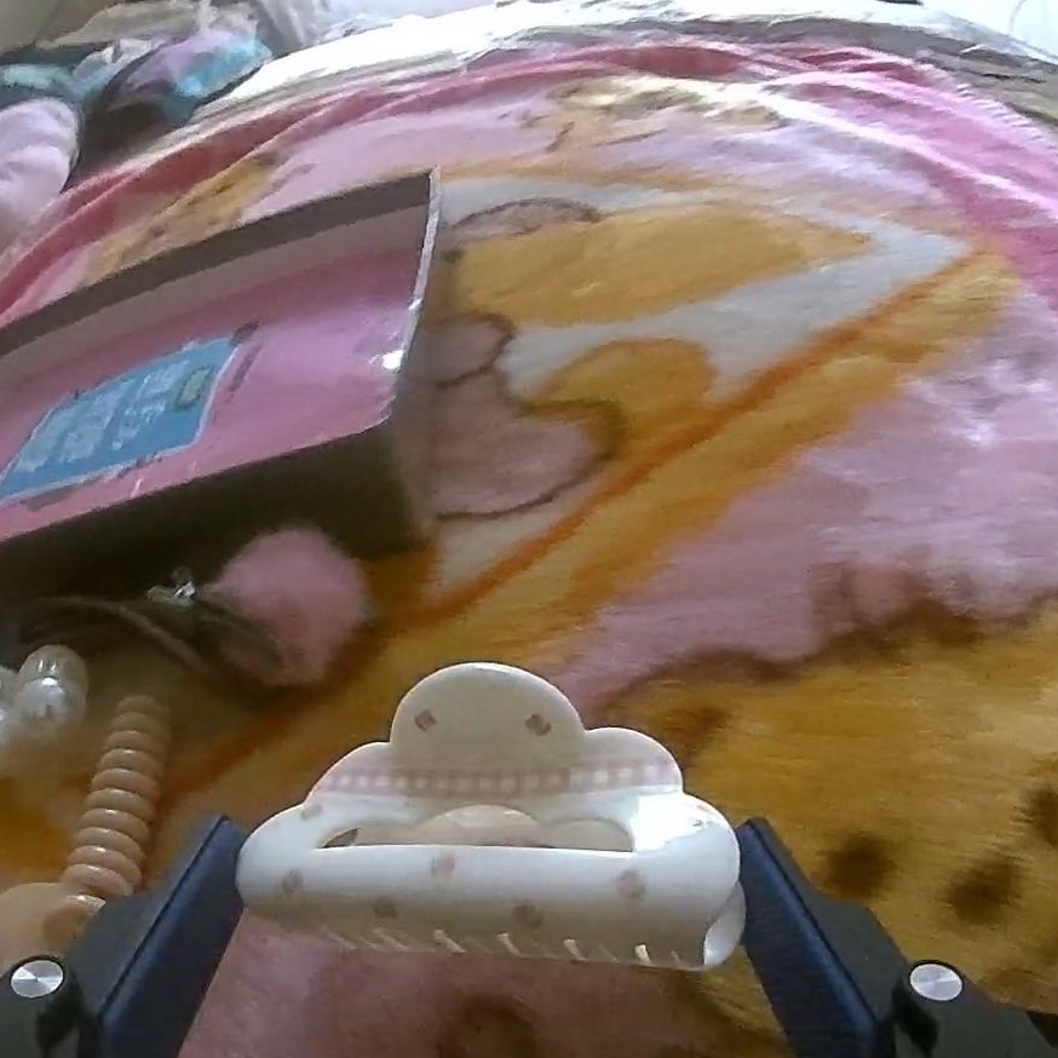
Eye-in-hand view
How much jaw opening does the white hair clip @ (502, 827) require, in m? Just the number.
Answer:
0.041
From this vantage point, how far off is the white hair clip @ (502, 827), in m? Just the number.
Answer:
0.101
